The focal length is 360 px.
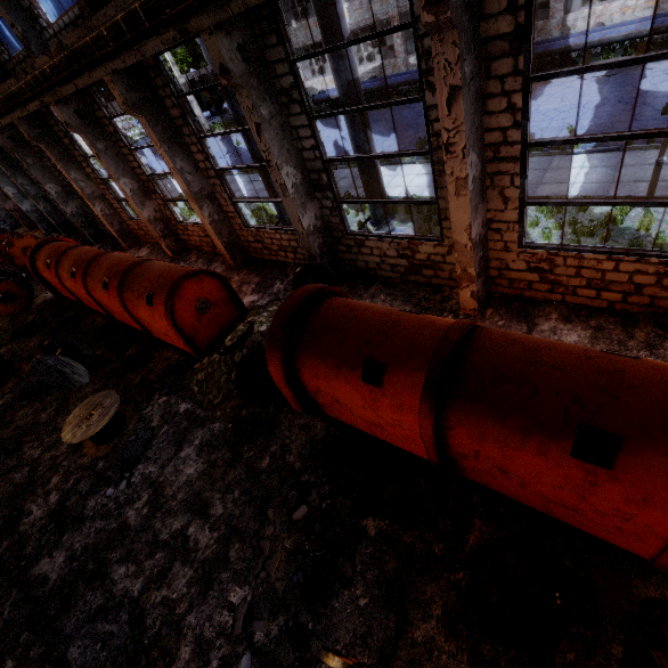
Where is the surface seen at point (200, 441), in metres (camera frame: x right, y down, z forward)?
(-3.15, 2.54, 8.58)

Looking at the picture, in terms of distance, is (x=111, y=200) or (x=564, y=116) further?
(x=111, y=200)

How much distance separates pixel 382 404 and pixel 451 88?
16.2 feet

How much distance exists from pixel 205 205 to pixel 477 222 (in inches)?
355

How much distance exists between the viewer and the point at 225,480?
7.63 m

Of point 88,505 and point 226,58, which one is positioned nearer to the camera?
point 226,58

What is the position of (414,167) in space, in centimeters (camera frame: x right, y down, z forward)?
(359, -743, 1630)

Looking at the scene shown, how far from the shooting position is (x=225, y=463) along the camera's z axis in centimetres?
797

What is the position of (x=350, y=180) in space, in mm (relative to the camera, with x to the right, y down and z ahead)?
(798, -7323, 17505)

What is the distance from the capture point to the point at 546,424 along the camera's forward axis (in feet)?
14.4

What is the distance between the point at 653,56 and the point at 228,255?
464 inches

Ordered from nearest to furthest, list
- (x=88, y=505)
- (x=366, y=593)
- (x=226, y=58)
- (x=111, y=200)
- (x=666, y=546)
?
(x=666, y=546) < (x=366, y=593) < (x=226, y=58) < (x=88, y=505) < (x=111, y=200)

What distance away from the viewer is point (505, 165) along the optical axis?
6.60 metres

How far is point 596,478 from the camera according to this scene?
4.15 metres

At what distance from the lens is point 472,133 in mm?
6044

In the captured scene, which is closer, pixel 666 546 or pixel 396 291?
pixel 666 546

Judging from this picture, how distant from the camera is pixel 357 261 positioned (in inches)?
425

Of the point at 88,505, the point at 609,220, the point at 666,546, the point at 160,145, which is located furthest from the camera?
the point at 160,145

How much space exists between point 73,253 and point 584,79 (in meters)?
23.8

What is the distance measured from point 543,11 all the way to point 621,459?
31138 millimetres

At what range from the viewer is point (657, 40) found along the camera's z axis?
57.0 ft

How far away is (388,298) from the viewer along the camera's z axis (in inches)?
391

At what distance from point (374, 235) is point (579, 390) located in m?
6.56
